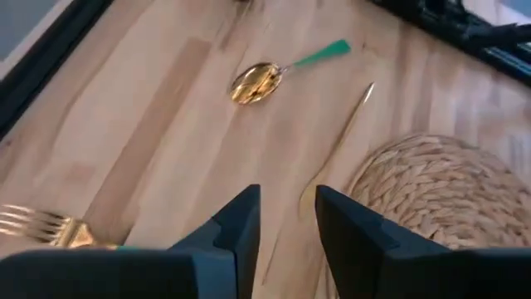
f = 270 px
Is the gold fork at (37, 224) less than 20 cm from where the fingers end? No.
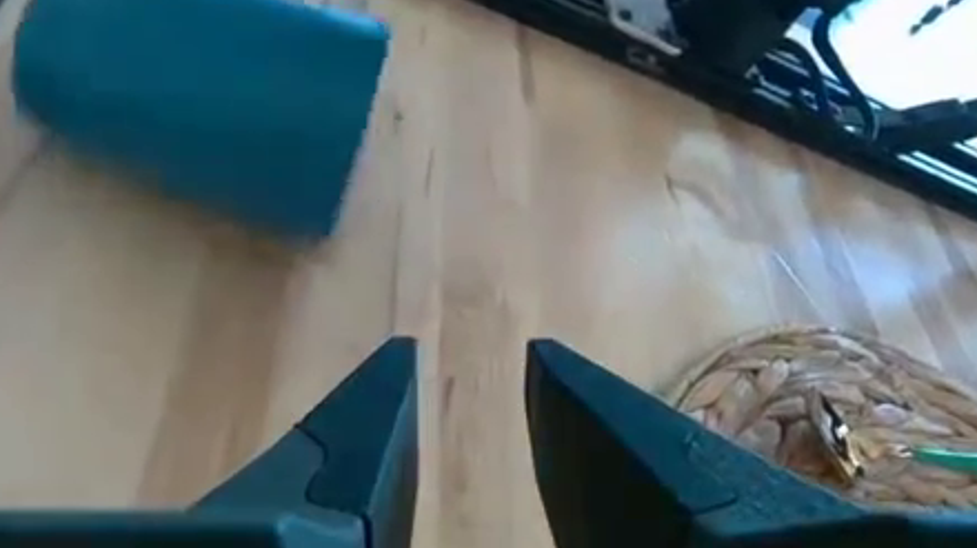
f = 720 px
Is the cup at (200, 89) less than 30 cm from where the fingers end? Yes.
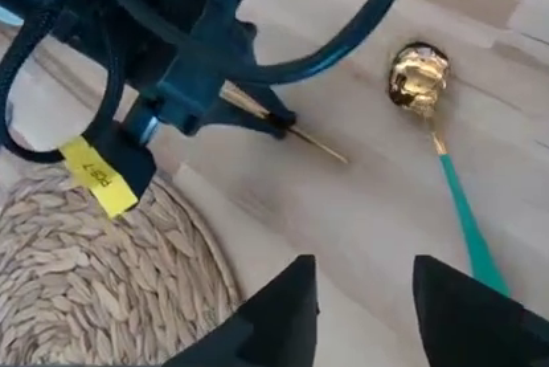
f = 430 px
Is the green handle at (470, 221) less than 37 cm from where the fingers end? Yes.
